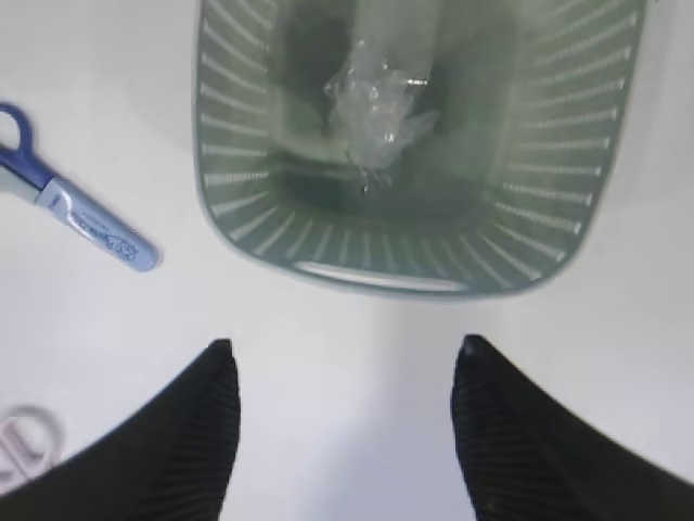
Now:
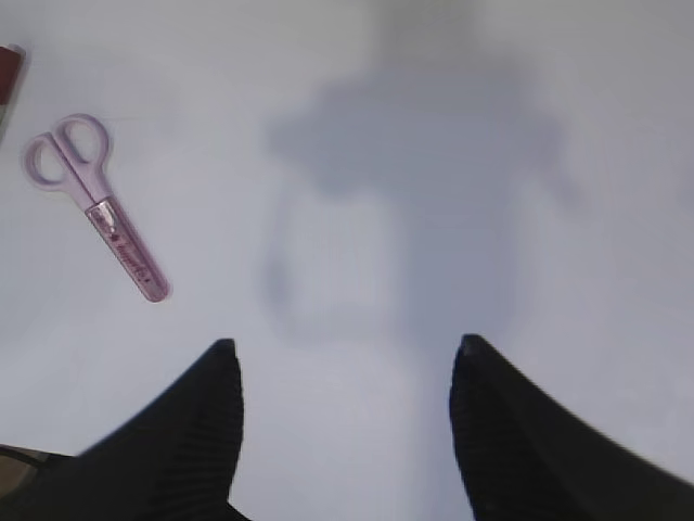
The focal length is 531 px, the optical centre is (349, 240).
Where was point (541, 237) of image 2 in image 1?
out of view
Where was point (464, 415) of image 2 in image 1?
on the gripper
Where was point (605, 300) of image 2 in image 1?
out of view
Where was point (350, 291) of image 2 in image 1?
out of view
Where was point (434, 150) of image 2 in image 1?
[407, 458]
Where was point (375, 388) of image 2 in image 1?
out of view
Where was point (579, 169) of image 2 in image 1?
hidden
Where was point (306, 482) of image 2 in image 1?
out of view
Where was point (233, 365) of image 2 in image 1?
on the gripper
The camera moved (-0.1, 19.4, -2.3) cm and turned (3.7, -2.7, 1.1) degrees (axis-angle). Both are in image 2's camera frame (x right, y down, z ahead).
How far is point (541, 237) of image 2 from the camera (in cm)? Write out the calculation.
Same point in image 1: out of view, so can't triangulate
Estimated depth ~ 31.2 cm
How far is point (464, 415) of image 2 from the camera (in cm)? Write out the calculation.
Same point in image 1: it moves with the camera, so can't triangulate
Estimated depth ~ 10.8 cm
